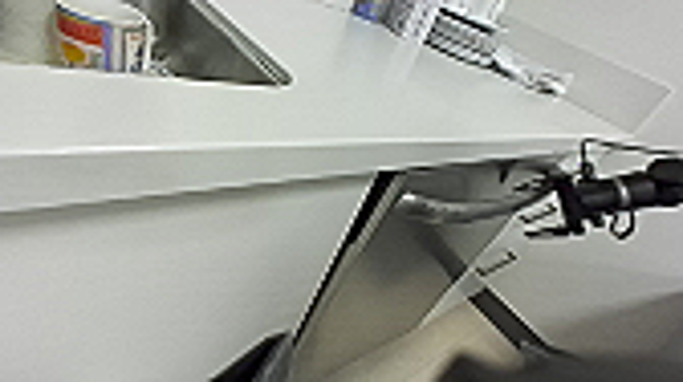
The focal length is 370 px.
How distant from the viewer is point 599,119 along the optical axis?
43.90 inches

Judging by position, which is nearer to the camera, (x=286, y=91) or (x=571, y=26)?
(x=286, y=91)

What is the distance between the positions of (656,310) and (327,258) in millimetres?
1219

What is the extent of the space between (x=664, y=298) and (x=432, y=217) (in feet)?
3.64

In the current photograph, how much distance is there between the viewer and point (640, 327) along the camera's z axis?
3.904 ft

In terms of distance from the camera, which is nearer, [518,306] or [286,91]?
[286,91]

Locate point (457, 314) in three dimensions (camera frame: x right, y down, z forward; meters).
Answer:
(0.479, 0.512, 1.522)

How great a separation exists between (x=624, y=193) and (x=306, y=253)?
562 millimetres

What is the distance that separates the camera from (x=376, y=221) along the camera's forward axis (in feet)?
1.63

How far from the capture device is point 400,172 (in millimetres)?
447

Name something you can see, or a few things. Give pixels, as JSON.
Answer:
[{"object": "dishwasher", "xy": [400, 278]}, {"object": "white counter", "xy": [254, 111]}]

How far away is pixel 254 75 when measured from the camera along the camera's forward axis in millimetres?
454

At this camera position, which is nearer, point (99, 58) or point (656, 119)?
point (99, 58)

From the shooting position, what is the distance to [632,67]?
3.586 feet

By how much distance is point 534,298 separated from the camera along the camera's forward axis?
139.5 cm

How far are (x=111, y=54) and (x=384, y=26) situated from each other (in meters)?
0.77

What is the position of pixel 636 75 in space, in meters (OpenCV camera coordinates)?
(0.873, -0.345, 1.089)

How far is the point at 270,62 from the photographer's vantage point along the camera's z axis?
1.461 ft
